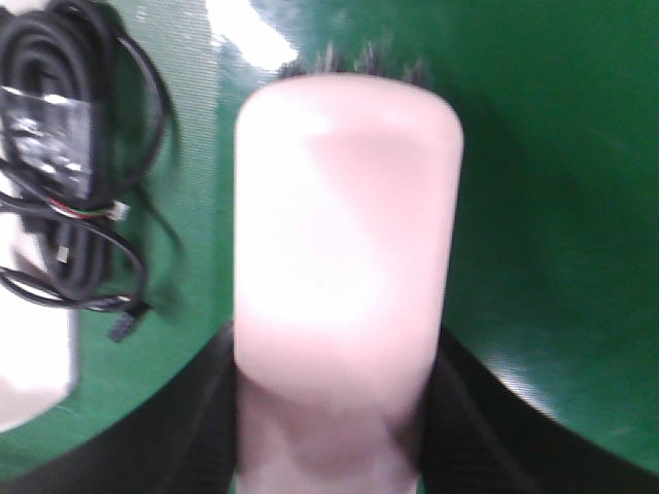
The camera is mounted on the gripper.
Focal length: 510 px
Input: Camera distance of pixel x=503, y=162? A rough figure will do.
Output: 176 mm
Input: Compute the depth of pixel x=382, y=455 in camera coordinates. A rough figure will do.
Output: 104 mm
Input: distance from pixel x=573, y=363 to pixel x=503, y=162? A rough figure will do.
Output: 87 mm
Input: Depth ordering question: pixel x=526, y=291 in front of pixel x=625, y=40 relative to the camera?
Output: no
Input: Say which is nearer to the lens: pixel x=573, y=363 or pixel x=600, y=39.
Output: pixel x=600, y=39
Input: From the camera, how far is pixel x=279, y=269? A rough figure will do.
Output: 97 mm
